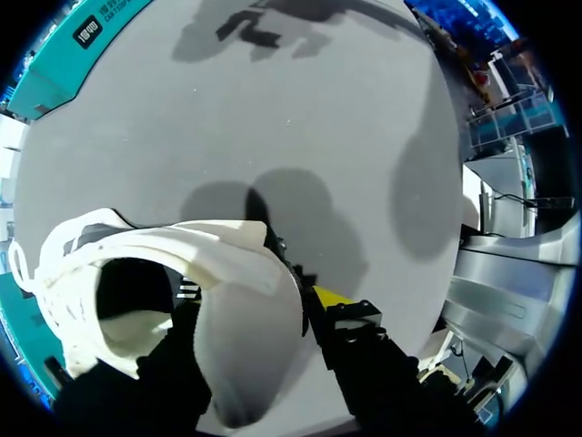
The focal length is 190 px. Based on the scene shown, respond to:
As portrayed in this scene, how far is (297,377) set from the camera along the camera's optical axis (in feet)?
0.512

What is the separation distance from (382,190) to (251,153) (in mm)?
122

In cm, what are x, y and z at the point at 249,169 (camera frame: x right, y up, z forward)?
(-2.8, 3.9, 15.0)

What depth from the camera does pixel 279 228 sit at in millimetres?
153

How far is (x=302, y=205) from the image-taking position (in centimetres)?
15.5

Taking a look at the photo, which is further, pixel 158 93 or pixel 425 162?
pixel 425 162

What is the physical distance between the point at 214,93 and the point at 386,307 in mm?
272

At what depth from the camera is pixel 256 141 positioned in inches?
5.90

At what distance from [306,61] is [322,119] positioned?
0.256ft

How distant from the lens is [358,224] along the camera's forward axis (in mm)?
160

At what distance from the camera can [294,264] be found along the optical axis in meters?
0.154

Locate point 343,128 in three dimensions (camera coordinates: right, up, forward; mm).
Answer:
(54, 82, 158)

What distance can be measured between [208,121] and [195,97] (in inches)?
1.36

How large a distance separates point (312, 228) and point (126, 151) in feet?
0.640

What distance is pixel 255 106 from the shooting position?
14.9 centimetres

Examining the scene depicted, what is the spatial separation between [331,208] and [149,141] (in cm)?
17.9

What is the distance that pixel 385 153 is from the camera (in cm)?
16.3

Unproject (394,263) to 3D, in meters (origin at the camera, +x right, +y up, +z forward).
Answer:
(0.109, -0.045, 0.166)

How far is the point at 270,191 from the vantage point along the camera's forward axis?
0.498 feet
